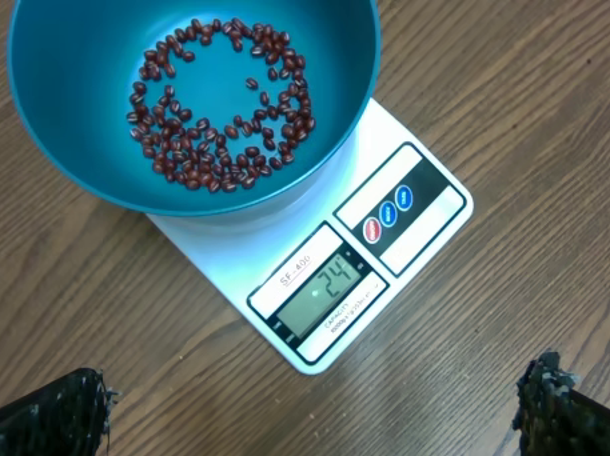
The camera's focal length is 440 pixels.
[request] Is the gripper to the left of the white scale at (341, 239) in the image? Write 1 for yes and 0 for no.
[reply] 1
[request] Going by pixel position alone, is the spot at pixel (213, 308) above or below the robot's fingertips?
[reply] The spot at pixel (213, 308) appears above the robot's fingertips in the image.
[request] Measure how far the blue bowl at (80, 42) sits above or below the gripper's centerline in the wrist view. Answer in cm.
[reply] Move 6.7 centimeters up.
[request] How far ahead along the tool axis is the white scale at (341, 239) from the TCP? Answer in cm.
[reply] Looks like 16.5 centimeters.
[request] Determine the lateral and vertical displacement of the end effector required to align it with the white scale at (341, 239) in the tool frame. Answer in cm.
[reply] It's 1.4 centimeters right and 4.2 centimeters down in the gripper's frame.
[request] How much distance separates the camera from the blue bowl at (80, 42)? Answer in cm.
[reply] Estimated at 22.9 centimeters.
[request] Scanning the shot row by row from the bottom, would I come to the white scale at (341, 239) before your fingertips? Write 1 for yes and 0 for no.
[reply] 0.
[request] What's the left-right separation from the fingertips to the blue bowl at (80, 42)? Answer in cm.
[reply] Around 12.7 centimeters left.
